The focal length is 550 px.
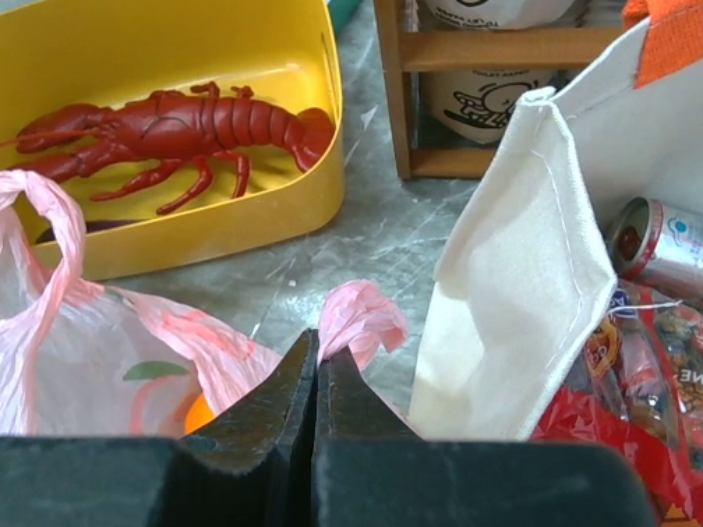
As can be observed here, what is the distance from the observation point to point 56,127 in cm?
46.5

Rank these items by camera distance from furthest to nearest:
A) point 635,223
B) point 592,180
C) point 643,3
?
point 635,223 → point 592,180 → point 643,3

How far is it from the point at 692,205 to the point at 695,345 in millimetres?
90

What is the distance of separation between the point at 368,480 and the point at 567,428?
0.211 metres

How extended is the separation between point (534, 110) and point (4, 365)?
0.953ft

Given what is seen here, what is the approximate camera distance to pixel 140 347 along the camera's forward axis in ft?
1.134

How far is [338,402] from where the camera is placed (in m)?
0.094

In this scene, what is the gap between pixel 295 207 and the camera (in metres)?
0.383

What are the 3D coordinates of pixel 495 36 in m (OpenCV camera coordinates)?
(0.079, -0.124, 0.302)

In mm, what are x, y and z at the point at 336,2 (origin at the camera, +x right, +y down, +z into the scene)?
(-13, -231, 488)

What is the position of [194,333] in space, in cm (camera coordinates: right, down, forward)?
(-9.7, 4.3, 33.4)

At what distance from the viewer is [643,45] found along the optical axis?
19.8cm

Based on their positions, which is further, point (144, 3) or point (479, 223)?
point (144, 3)

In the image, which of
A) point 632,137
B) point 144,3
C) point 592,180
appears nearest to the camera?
point 632,137

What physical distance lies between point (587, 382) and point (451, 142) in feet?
0.898

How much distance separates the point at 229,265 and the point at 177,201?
0.243 feet

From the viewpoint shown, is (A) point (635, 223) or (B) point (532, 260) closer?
(B) point (532, 260)

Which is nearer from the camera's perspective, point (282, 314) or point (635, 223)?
point (635, 223)

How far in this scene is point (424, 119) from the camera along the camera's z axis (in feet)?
1.500

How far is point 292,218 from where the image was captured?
1.324 ft

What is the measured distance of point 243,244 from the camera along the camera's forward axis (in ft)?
1.430

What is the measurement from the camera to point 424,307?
1.401 ft

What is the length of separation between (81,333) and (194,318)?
0.066m
